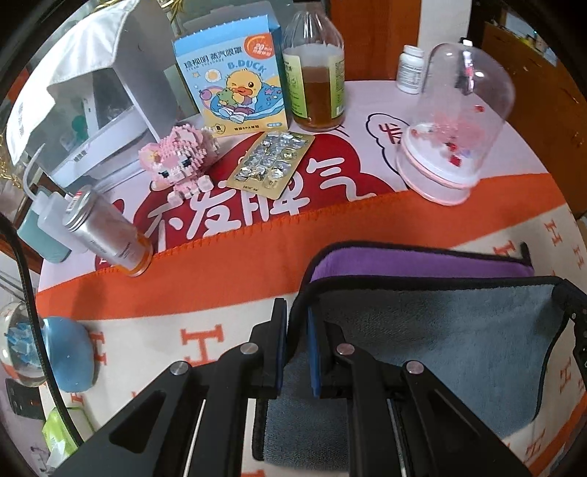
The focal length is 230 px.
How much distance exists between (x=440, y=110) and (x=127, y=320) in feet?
1.268

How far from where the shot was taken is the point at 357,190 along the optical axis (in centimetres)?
23.5

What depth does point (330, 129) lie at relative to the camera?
11.06 inches

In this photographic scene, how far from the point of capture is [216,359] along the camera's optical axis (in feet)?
0.580

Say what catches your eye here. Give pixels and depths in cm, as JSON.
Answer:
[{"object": "silver can", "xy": [106, 231], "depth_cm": 16.4}, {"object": "blister pack", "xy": [272, 161], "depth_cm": 25.7}, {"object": "duck-print box", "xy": [235, 77], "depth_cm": 21.3}, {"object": "towel", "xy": [440, 341], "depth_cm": 11.6}, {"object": "pink brick pig", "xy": [176, 161], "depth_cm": 21.3}, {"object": "brown-liquid bottle", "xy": [316, 70], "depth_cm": 19.5}]

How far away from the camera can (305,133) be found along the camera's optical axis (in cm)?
28.3

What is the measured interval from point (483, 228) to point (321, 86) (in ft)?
0.834

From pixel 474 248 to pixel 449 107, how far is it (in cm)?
14.8

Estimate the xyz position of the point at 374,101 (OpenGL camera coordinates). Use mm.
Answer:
(144, 255, -314)

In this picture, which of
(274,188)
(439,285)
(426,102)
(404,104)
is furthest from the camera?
(404,104)

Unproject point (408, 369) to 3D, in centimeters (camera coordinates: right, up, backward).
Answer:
(4.0, -4.1, -6.2)

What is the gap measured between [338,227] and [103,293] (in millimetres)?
306

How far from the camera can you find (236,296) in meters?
0.200

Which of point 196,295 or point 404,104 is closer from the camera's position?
point 196,295

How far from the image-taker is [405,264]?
18.6 cm

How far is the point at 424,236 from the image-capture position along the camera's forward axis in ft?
0.661

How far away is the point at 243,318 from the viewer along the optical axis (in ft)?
0.626

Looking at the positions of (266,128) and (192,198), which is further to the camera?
(266,128)
